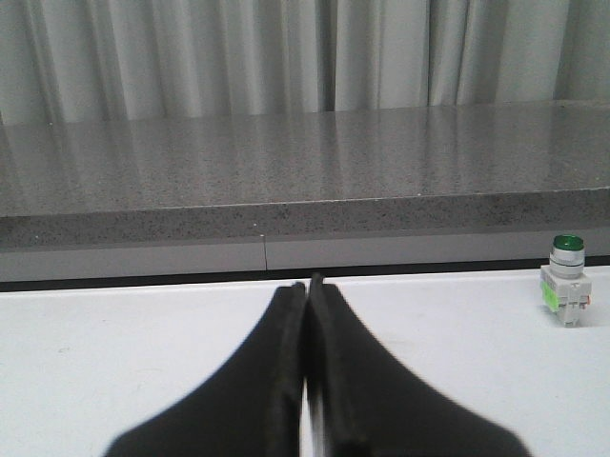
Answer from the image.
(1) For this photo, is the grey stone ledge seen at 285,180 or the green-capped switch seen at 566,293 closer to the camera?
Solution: The green-capped switch
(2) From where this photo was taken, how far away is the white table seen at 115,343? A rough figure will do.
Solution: Roughly 445 mm
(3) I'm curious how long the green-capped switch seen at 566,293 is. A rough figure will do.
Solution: Roughly 86 mm
